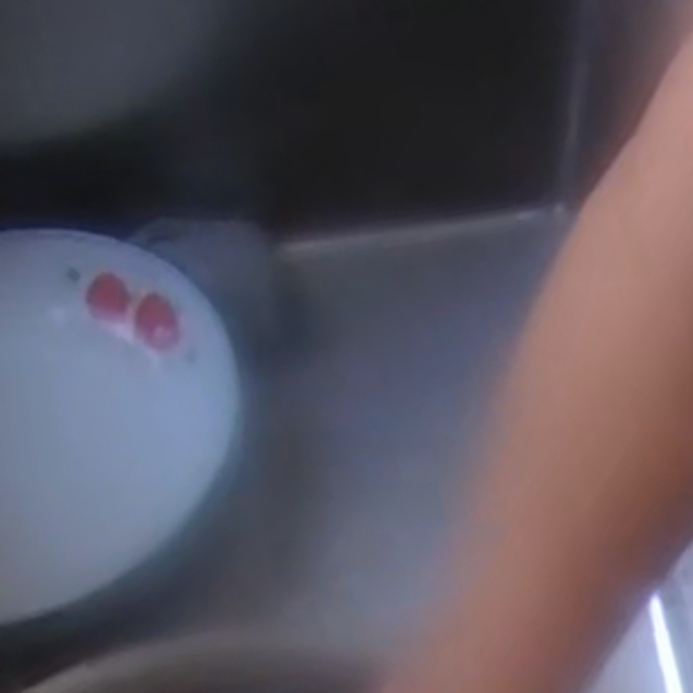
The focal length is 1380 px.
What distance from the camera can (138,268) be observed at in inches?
22.98

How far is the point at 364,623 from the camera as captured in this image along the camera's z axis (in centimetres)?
58.7

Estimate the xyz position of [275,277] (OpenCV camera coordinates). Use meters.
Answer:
(-0.031, -0.031, 0.615)

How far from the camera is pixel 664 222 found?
0.281 meters

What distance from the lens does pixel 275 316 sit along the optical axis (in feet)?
1.980

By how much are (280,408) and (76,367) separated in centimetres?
8.5

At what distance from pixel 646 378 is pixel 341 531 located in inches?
12.41

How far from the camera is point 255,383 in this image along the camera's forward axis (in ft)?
1.923

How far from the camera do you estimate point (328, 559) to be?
1.939 feet

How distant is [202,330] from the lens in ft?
1.909

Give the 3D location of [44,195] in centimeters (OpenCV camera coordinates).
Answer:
(-13.6, -6.9, 64.1)

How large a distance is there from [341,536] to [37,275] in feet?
0.548

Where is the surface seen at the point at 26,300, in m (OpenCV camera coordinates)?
(-0.130, -0.020, 0.584)

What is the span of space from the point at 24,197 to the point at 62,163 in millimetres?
25

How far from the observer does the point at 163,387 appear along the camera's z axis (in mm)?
582

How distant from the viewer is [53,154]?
0.628 meters
